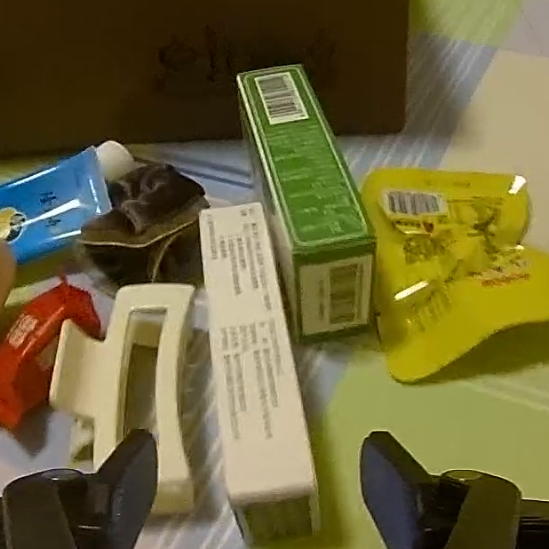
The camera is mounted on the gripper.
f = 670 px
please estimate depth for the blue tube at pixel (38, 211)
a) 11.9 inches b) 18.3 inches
a) 11.9 inches
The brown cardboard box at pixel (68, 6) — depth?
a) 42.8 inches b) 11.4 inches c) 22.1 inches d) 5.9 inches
b) 11.4 inches
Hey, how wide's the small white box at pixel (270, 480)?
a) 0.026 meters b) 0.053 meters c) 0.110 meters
a) 0.026 meters
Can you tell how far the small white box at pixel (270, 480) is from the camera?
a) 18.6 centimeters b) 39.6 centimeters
a) 18.6 centimeters
